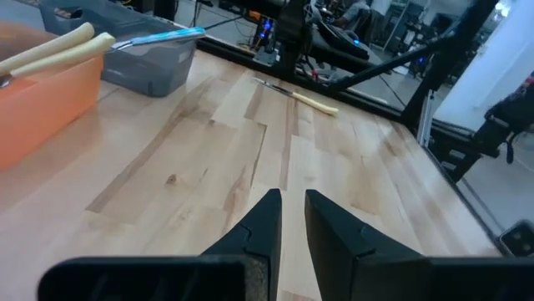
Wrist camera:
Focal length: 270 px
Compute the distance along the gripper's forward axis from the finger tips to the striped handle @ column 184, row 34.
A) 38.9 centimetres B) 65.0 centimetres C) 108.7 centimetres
A)

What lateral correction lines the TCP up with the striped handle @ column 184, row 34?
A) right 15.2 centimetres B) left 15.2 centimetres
B)

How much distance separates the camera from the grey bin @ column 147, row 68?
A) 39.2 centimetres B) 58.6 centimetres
A)

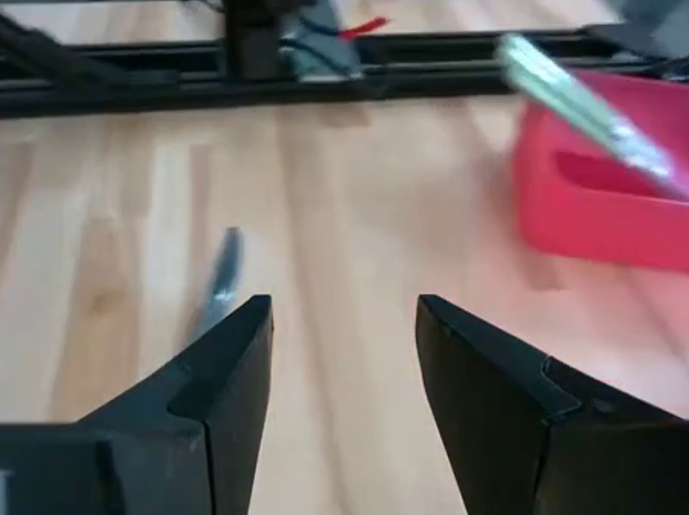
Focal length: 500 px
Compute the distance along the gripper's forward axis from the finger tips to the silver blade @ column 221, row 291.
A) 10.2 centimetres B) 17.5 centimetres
B)

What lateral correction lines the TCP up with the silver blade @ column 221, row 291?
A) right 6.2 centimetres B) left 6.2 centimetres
B)

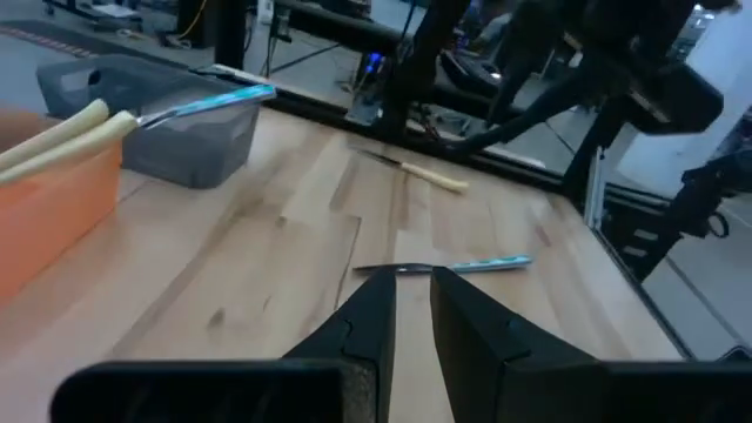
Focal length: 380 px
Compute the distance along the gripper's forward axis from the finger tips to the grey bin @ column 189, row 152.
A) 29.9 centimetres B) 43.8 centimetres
A)

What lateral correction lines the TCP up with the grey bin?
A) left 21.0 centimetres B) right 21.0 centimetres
A)

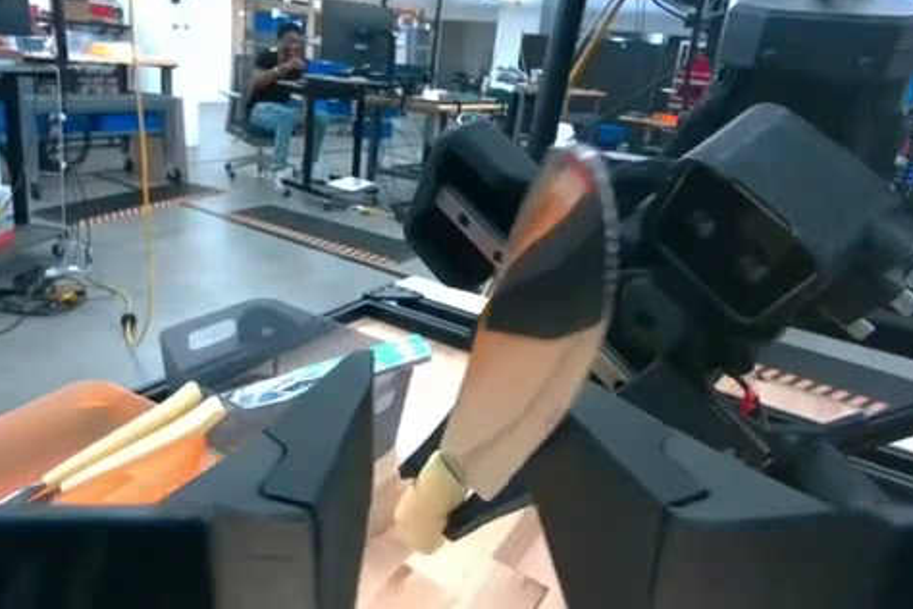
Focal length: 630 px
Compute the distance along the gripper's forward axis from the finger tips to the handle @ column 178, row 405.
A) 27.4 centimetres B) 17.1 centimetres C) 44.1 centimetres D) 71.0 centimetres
A)

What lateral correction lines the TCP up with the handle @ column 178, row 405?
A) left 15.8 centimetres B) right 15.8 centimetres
A)

